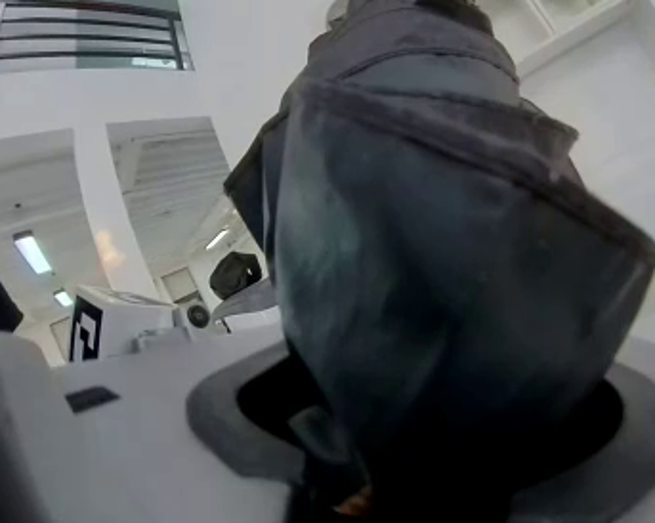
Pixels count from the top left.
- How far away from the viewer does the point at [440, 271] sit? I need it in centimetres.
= 5.6
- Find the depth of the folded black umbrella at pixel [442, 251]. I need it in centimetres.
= 5.4
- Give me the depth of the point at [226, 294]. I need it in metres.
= 1.446
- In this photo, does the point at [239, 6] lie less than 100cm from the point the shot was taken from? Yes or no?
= no
